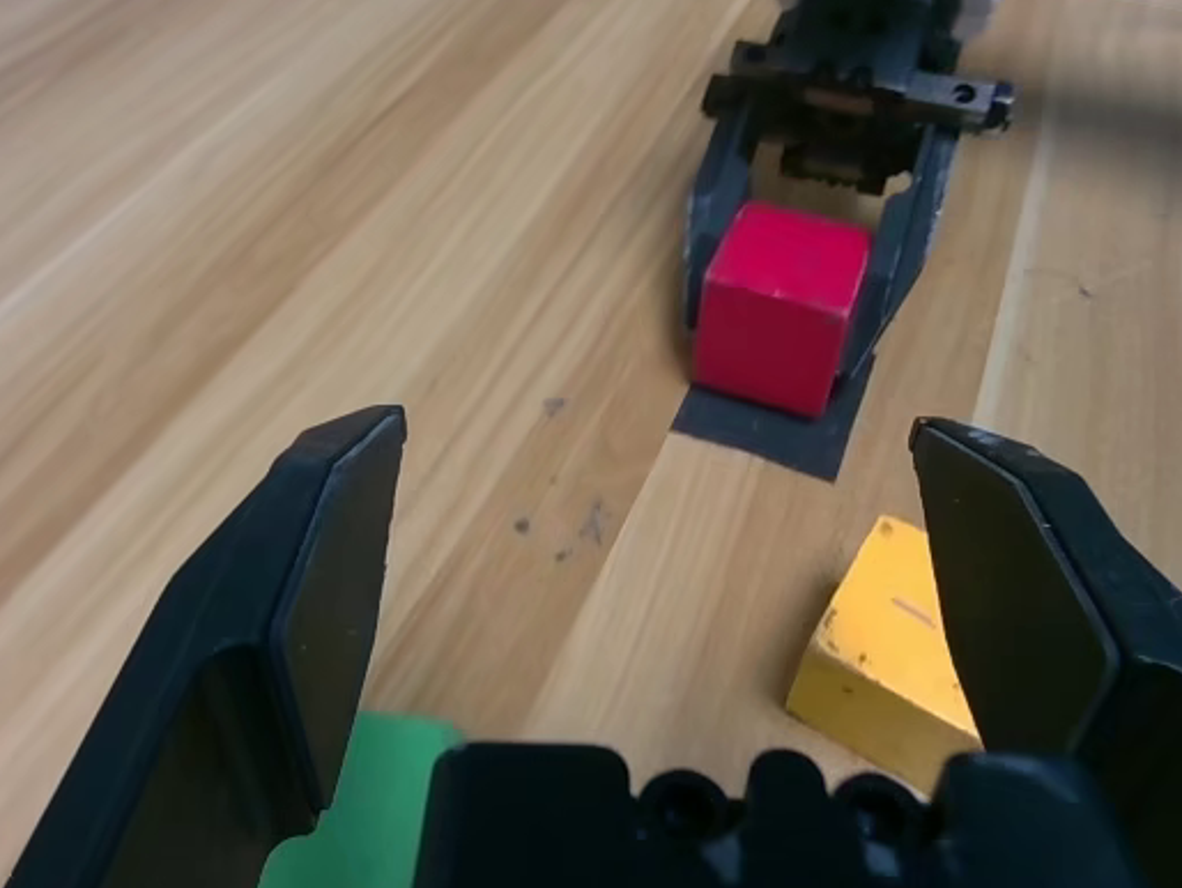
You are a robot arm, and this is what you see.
Width of the red block located at (780, 304) please.
1.6 inches
At what distance from the camera does the green block located at (339, 859) appear?
6.1 inches
Can you estimate how long the red block located at (780, 304) is?
2.2 inches
